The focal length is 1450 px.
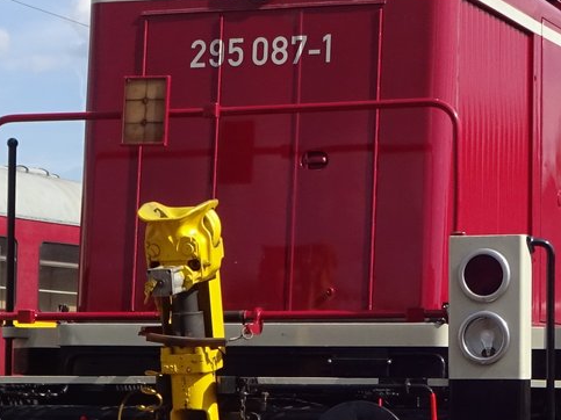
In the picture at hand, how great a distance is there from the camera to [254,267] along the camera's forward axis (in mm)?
6628

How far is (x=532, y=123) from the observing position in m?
7.11

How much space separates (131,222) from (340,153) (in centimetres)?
111

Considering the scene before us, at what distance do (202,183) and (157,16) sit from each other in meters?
0.86

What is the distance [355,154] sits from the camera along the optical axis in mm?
6528

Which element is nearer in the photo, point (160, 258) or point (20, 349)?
point (160, 258)

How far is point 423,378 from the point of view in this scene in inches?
233

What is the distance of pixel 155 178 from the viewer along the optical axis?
273 inches

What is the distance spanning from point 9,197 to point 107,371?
3.22 ft

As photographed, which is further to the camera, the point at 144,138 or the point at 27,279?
the point at 27,279

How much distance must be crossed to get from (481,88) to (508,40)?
0.37 m

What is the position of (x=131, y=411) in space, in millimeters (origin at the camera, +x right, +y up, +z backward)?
(-627, -850, -6153)

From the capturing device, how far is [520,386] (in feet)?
18.1

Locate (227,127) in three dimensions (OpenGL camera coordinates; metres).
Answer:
(-0.24, 0.38, -6.78)

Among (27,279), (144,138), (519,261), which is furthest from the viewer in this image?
(27,279)

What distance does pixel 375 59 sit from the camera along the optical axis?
21.6 feet

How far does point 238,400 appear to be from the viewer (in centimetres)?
594

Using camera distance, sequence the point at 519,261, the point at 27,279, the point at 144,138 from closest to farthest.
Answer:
the point at 519,261
the point at 144,138
the point at 27,279

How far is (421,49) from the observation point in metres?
6.50

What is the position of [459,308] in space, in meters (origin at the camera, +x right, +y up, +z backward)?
(0.69, -0.38, -5.60)

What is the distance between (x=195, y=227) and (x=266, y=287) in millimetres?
871

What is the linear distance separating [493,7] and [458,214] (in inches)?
45.5
